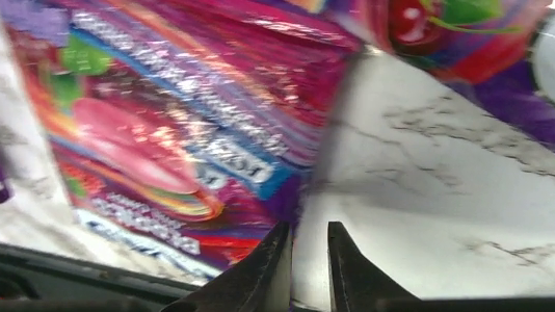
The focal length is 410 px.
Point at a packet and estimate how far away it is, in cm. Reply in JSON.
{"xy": [181, 91], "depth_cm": 12.6}
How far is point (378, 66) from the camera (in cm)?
12.2
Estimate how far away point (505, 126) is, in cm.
11.8
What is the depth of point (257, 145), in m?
0.131
